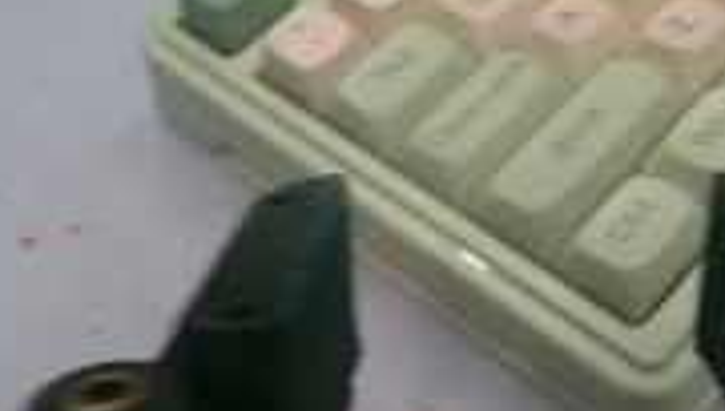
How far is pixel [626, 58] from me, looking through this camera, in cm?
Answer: 16.2 centimetres
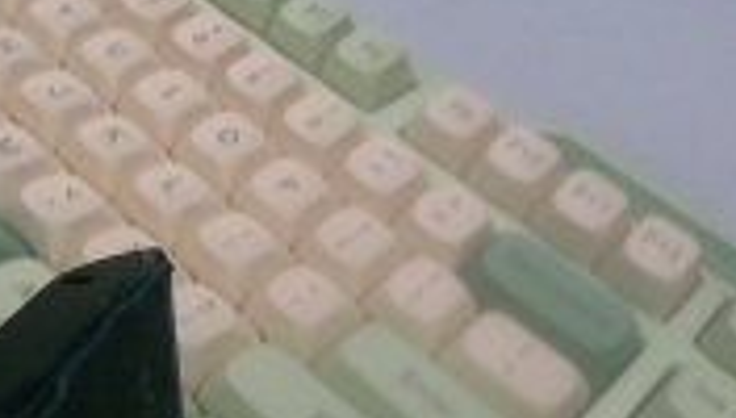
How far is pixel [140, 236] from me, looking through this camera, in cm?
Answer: 17.8 centimetres
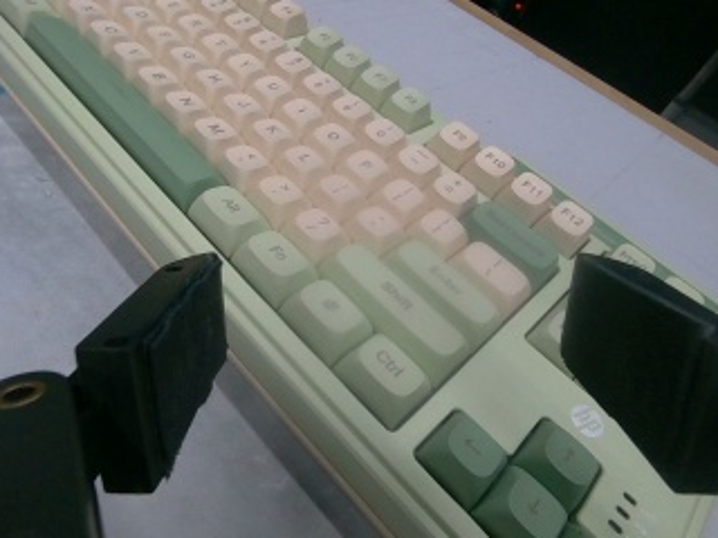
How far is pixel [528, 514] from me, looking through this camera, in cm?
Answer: 11.4 centimetres
